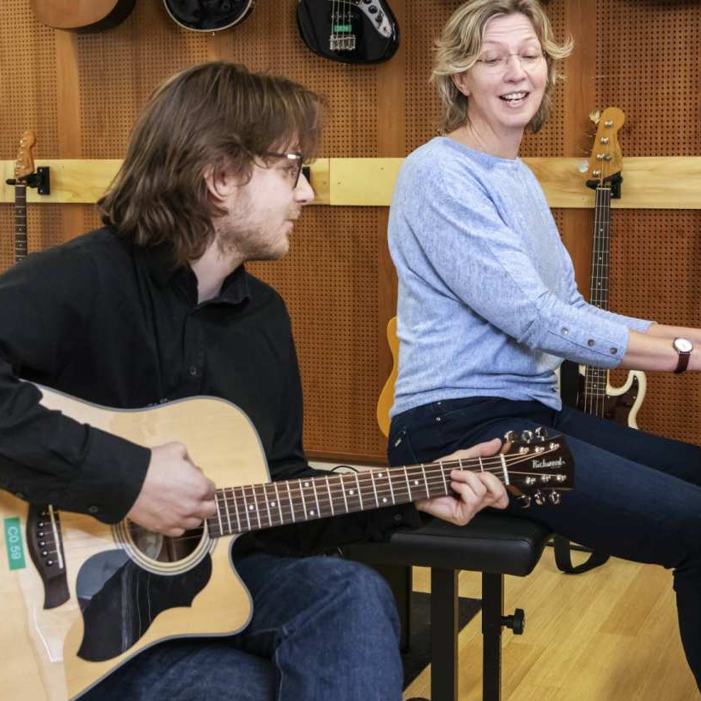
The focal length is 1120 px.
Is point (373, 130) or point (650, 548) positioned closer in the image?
point (650, 548)

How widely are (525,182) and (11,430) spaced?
1.35 meters

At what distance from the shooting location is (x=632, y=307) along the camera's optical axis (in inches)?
154

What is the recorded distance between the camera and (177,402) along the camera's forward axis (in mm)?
1741

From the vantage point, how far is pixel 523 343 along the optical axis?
88.9 inches

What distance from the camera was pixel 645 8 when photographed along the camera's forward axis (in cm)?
373

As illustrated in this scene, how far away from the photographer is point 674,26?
371 centimetres

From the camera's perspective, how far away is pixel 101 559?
1654 millimetres

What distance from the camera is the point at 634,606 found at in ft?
10.7

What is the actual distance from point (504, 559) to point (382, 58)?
244cm

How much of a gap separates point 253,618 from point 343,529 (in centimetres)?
30

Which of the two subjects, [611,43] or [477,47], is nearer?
[477,47]

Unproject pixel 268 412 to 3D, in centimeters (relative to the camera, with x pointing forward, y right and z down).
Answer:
(195, -14, 11)

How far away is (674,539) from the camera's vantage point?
2.07m

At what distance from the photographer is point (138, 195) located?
71.4 inches

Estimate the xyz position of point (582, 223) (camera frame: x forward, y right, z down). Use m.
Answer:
(3.88, 0.81, -0.44)

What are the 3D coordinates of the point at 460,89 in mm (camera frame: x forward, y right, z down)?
(2490, 248, -588)

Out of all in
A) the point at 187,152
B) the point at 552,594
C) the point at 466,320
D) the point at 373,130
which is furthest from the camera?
the point at 373,130

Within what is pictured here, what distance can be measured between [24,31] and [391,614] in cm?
383

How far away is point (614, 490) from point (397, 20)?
8.09 feet

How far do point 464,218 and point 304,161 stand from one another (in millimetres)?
430

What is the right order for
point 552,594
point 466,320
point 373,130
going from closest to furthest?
point 466,320 < point 552,594 < point 373,130

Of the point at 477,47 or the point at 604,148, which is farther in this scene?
the point at 604,148
